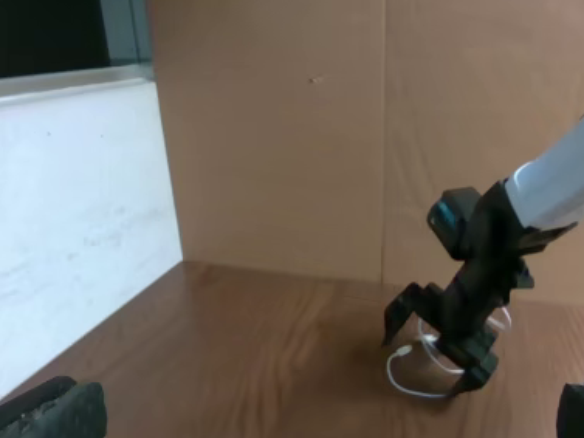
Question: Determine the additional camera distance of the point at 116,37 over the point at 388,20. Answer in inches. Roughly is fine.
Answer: Approximately 6 in

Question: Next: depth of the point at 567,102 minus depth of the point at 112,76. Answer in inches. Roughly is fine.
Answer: Approximately -5 in

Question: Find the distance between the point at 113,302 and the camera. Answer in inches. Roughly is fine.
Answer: Approximately 34 in

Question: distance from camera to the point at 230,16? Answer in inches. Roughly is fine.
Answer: Approximately 33 in

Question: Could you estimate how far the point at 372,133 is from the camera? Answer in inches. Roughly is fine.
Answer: Approximately 33 in

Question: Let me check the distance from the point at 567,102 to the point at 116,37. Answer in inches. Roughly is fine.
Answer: Approximately 30 in

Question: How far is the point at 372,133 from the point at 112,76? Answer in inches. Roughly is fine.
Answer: Approximately 17 in

